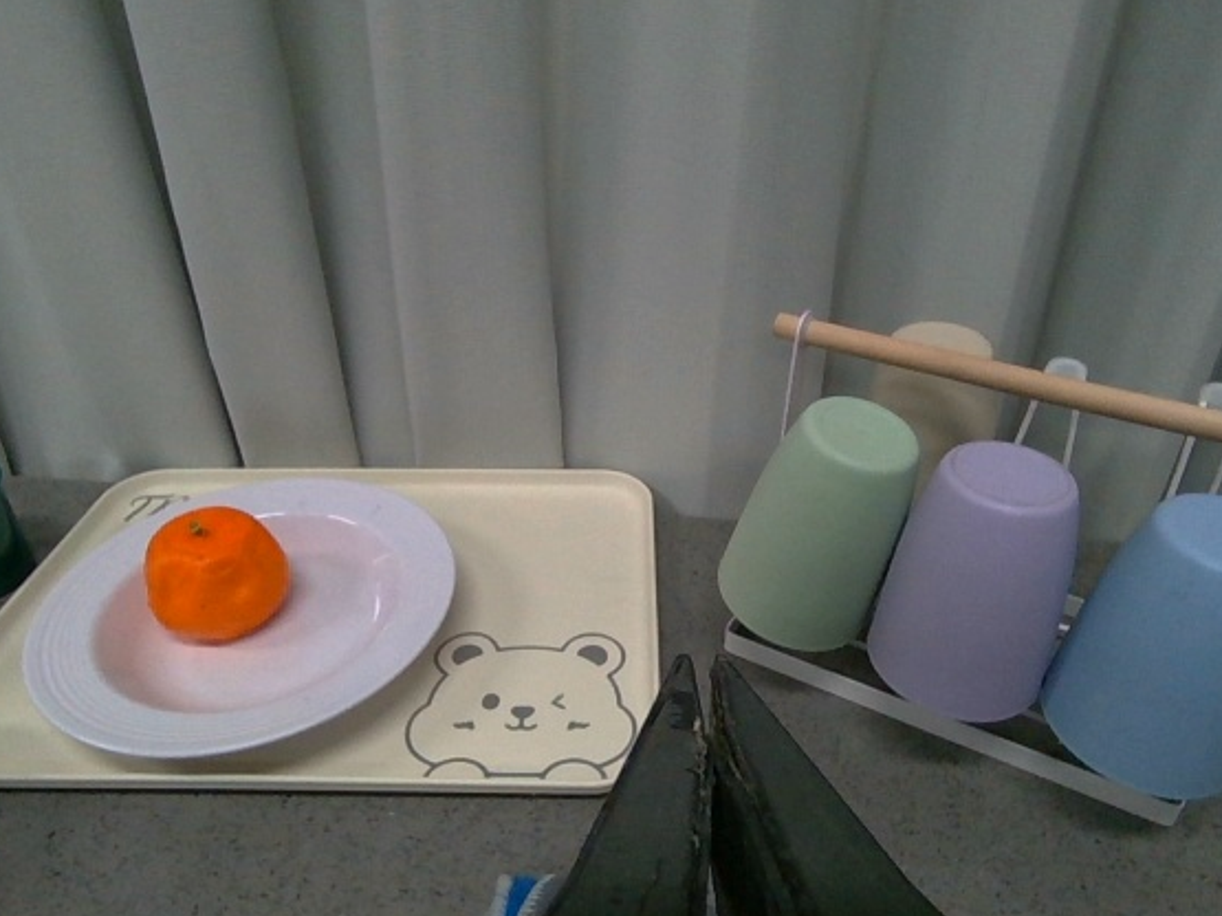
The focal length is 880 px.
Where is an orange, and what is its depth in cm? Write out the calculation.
Pixel: (216, 564)
Endpoints: (216, 507), (216, 641)
Size in pixels = 641 − 507 = 134 px
True size ≈ 7.4 cm
Depth = focal length × true size ÷ size in pixels = 880 × 7.4 ÷ 134 = 48.6 cm
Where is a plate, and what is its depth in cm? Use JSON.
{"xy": [117, 681], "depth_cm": 44.1}
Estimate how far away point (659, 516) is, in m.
0.607
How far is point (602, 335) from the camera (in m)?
0.562
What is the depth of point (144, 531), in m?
0.531
